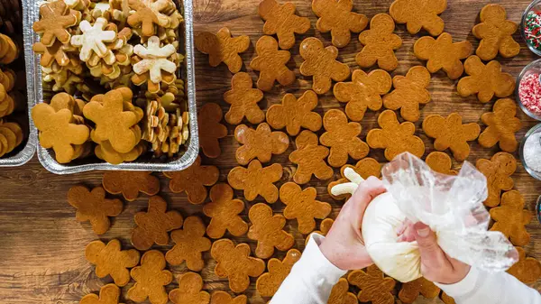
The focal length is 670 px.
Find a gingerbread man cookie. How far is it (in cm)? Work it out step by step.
Position in the image: (451, 133)
Opposite edges: (423, 121), (473, 140)
Apparent span = √((473 − 423)² + (140 − 121)²) = 53 px
Actual span ≈ 8.3 cm
Distance from the camera = focal length × actual span / apparent span = 670 × 8.3 / 53 = 104.9 cm
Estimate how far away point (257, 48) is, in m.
1.03
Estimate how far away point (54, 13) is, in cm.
85.5
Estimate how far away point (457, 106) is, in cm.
104.4
